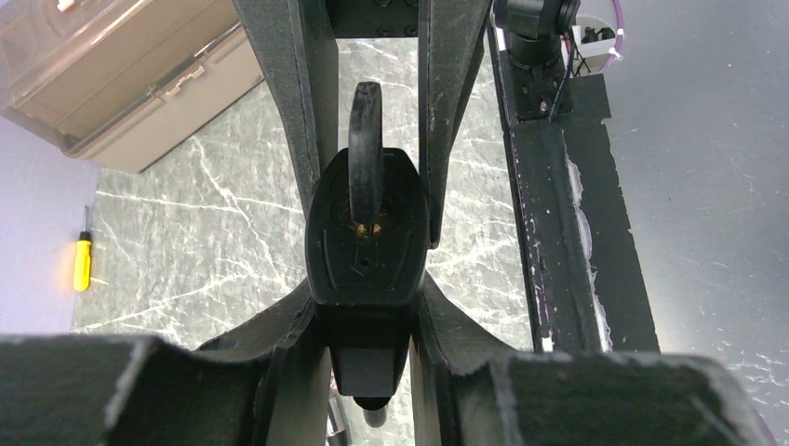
**Roughly where is the key relative to the camera, in centimeters? Use x right, y down, z forward for the axes and give x, y, z.**
(-0.6, -1.9, 8.7)

**Relative to the camera, what is the 3D location of the black padlock? Give three values in centimeters along the axes x right, y down, z forward.**
(-0.6, 0.6, 9.5)

